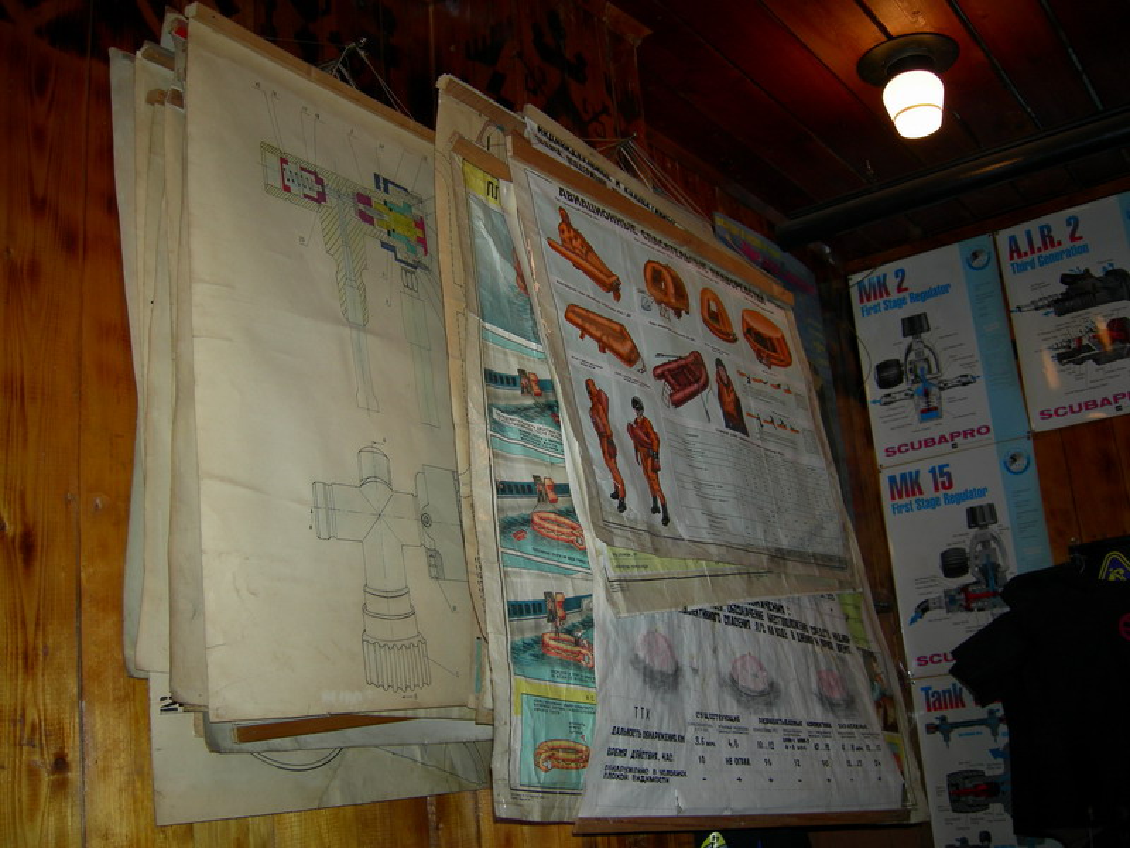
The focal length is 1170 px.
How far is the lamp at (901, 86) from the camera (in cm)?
227.4
